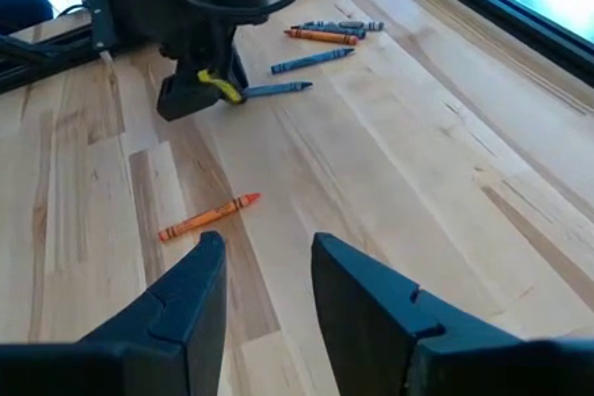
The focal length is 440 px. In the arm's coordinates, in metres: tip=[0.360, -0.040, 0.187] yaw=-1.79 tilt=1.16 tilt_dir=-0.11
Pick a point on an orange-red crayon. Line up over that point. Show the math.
Orange-red crayon: pixel (202, 219)
Where the gripper would land: below the picture
Error right in the picture ~ -0.083 m
Error up in the picture ~ 0.173 m
Picture right, in the arm's axes = (cos(yaw), sin(yaw)) = (cos(-1.79), sin(-1.79)) = (-0.217, -0.976)
Picture up, in the arm's axes = (-sin(yaw), cos(yaw)) = (0.976, -0.217)
Move = error right * picture right + error up * picture up = -0.083 * (-0.217, -0.976) + 0.173 * (0.976, -0.217) = (0.187, 0.043) m
Target = tip + move = (0.360, -0.040) + (0.187, 0.043) = (0.547, 0.003) m
Distance to move = sqrt(0.187**2 + 0.043**2) = 0.192 m
Already lined up (within 0.02 m)? 0.192 >= 0.02, so no
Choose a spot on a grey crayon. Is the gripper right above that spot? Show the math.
Grey crayon: pixel (326, 56)
Where the gripper would land: below the picture
Error right in the picture ~ 0.049 m
Error up in the picture ~ 0.368 m
Picture right, in the arm's axes = (cos(yaw), sin(yaw)) = (cos(-1.79), sin(-1.79)) = (-0.217, -0.976)
Picture up, in the arm's axes = (-sin(yaw), cos(yaw)) = (0.976, -0.217)
Move = error right * picture right + error up * picture up = 0.049 * (-0.217, -0.976) + 0.368 * (0.976, -0.217) = (0.349, -0.128) m
Target = tip + move = (0.360, -0.040) + (0.349, -0.128) = (0.709, -0.168) m
Distance to move = sqrt(0.349**2 + (-0.128)**2) = 0.372 m
Lined up (within 0.02 m)? 0.372 >= 0.02, so no
